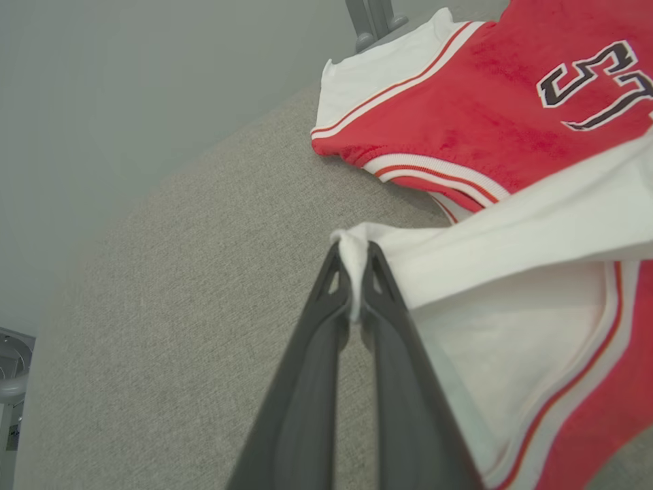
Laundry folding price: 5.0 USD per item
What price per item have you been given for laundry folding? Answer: The laundry folding price is 5.0 USD per item.
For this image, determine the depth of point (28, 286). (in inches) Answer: 28.0 inches
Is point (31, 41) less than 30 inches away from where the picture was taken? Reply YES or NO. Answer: YES
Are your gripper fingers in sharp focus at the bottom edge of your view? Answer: No, the nearest parts of the gripper fingers look blurry.
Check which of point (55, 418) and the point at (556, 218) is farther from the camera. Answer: point (55, 418)
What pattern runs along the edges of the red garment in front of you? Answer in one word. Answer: Stripes
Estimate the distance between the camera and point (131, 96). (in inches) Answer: 21.4 inches
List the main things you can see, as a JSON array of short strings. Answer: ["red and white garment", "grey gripper fingers", "grey textured surface"]
